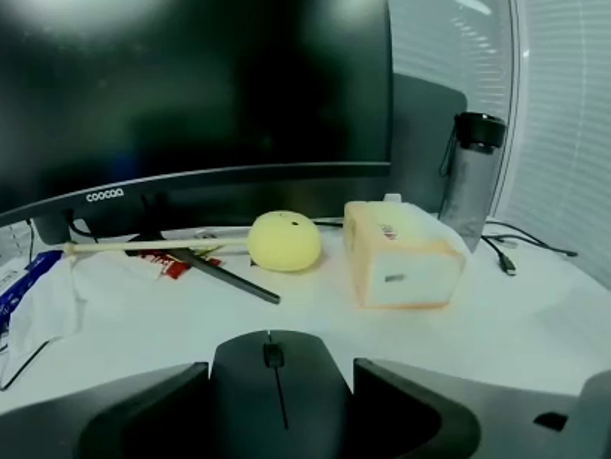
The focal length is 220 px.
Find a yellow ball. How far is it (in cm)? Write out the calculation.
Pixel: (285, 242)
Opposite edges: (248, 241), (321, 241)
Span in the image = 321 − 248 = 73 px
Real span ≈ 7.9 cm
Depth = focal length × real span / span in the image = 220 × 7.9 / 73 = 23.8 cm
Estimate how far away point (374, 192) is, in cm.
35.1
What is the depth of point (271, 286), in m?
0.24
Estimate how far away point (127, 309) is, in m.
0.20
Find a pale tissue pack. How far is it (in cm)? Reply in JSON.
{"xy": [407, 260], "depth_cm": 17.7}
